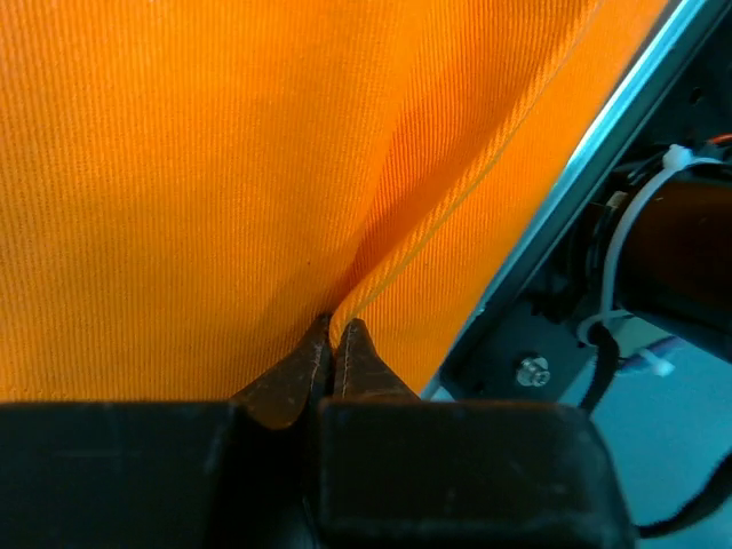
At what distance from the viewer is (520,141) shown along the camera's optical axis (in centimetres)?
14.5

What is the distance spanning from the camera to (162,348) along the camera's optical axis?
128mm

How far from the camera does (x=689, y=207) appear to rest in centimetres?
14.1

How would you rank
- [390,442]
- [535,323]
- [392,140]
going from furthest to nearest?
[535,323]
[392,140]
[390,442]

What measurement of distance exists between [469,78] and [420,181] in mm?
33

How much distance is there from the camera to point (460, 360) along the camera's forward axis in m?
0.18

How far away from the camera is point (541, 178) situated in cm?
15.3

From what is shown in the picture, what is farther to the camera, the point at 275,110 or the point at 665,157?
the point at 665,157

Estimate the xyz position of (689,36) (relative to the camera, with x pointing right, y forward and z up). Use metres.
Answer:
(0.120, 0.161, 0.088)

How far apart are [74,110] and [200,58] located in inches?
1.20

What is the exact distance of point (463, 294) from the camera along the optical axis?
15.6 centimetres

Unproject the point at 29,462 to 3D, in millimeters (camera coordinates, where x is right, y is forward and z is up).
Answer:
(-24, 32, -13)

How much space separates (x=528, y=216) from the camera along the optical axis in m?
0.16

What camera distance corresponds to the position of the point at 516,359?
193 mm

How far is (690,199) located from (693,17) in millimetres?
72

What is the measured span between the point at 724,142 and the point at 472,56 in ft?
0.41

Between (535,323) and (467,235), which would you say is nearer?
(467,235)
